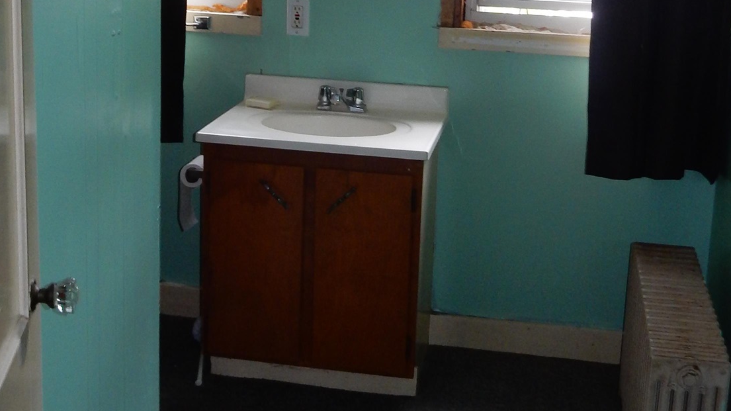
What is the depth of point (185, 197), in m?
3.133
